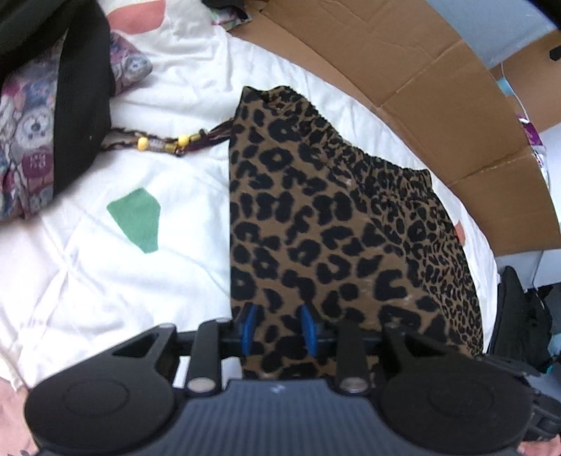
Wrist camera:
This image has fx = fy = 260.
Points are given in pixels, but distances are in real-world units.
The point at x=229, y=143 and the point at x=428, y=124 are 37.8 centimetres apart.
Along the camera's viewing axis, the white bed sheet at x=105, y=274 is 15.3 centimetres out.
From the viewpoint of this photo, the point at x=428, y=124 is 38.0 centimetres away.
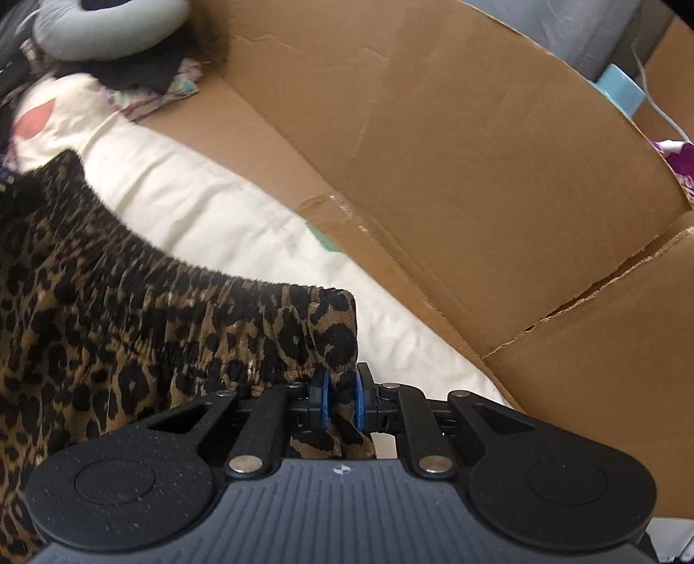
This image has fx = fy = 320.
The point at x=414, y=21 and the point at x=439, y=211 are 15.4 centimetres apart.
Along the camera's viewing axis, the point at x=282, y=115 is 33.1 centimetres out.
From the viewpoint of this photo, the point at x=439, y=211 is 23.2 centimetres away.
